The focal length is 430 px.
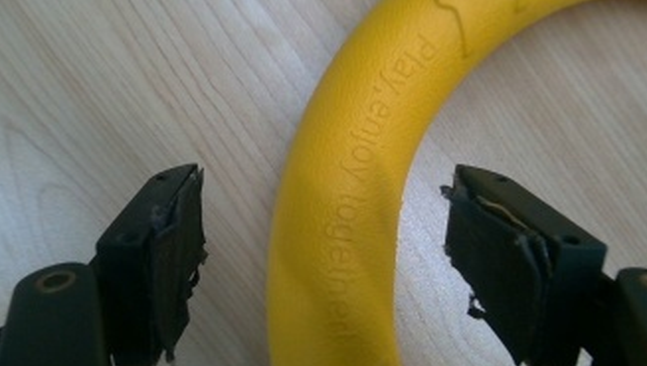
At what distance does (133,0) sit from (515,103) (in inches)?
6.23

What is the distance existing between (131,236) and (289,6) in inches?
5.13

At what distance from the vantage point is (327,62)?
17.0 cm

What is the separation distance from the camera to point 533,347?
75 mm

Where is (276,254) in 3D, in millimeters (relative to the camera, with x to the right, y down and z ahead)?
(-15, 22, 133)

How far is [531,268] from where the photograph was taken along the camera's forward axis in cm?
7.4

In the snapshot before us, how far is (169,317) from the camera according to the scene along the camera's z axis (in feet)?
0.246

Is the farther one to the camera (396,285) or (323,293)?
(396,285)

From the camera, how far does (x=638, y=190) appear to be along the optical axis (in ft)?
0.582

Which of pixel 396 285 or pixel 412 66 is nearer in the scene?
pixel 412 66

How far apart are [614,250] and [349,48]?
0.130 metres

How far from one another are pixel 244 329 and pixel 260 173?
0.059 m

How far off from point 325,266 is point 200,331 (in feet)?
0.213

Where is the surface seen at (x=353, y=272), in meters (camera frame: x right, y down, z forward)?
(0.008, 0.026, 0.127)

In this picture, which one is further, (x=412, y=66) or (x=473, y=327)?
(x=473, y=327)

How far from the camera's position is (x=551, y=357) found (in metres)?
0.075

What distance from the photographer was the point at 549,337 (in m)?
0.074

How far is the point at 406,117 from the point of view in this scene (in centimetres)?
13.4

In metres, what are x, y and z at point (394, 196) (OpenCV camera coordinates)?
(0.022, 0.004, 0.135)

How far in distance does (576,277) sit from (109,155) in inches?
6.06

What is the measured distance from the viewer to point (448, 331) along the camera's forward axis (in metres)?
0.168
